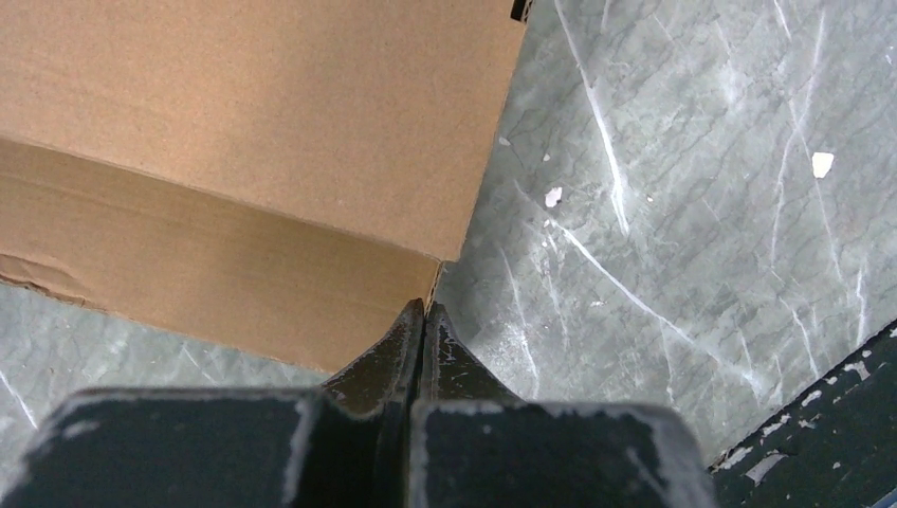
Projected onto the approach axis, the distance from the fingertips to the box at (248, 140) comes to 0.013 m.
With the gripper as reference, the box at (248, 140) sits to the left.
